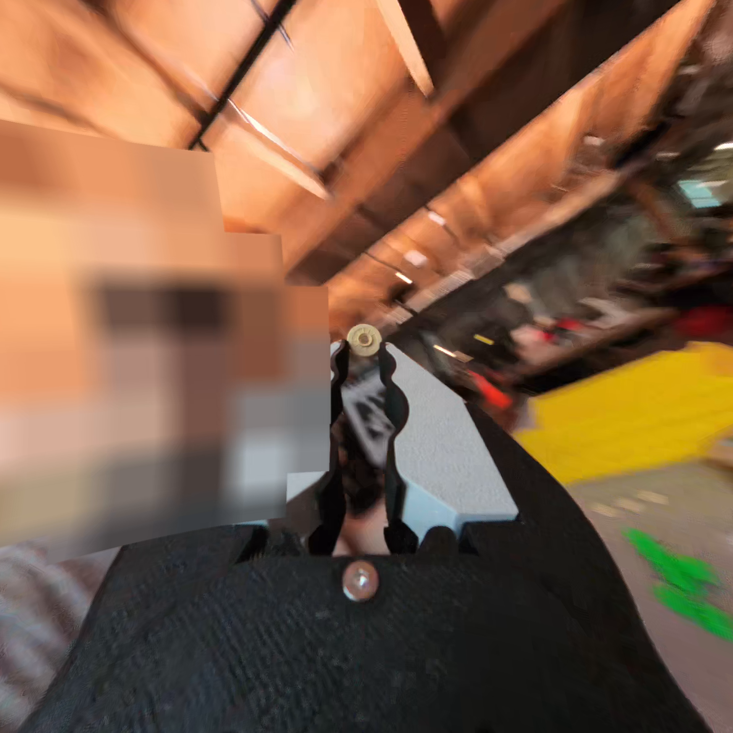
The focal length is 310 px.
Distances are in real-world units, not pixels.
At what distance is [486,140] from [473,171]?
32.2 cm

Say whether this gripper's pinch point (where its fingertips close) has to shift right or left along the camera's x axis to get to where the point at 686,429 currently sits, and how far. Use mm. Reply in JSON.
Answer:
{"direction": "right", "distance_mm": 417}

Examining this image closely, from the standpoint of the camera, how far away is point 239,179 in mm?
2807

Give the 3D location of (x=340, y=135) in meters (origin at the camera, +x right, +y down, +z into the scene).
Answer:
(-0.249, -2.202, 2.930)

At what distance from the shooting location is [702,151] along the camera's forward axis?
4903 mm

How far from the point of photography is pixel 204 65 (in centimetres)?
200.0

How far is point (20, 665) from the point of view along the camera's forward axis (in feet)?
0.710

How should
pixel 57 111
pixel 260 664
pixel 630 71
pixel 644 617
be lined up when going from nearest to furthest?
pixel 260 664, pixel 644 617, pixel 57 111, pixel 630 71

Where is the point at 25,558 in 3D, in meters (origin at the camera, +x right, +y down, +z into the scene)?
(-0.293, 0.165, 0.264)

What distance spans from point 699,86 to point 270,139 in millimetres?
5367

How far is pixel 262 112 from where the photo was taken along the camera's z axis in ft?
7.896

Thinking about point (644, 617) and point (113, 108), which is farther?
point (113, 108)

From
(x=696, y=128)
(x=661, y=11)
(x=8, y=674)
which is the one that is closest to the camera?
(x=8, y=674)

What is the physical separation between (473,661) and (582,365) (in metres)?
1.838

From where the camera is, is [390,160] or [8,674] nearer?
[8,674]

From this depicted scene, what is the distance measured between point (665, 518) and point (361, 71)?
3.346 m

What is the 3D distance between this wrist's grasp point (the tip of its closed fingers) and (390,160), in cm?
343.1

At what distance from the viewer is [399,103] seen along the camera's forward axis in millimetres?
2842

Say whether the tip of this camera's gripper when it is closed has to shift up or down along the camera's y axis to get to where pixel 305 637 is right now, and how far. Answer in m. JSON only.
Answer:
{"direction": "down", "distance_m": 0.052}

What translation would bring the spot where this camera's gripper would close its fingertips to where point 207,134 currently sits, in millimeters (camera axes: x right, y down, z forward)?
(-1173, -1696, 2113)

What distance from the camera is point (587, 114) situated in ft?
14.696

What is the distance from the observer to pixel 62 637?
240 millimetres

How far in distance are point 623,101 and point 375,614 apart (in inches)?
282.41

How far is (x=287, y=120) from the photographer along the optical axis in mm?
2563

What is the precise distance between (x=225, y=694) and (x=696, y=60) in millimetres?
6608

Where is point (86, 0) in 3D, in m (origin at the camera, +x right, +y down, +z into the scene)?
(-1.418, -1.850, 1.555)

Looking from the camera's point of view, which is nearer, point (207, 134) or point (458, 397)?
point (458, 397)
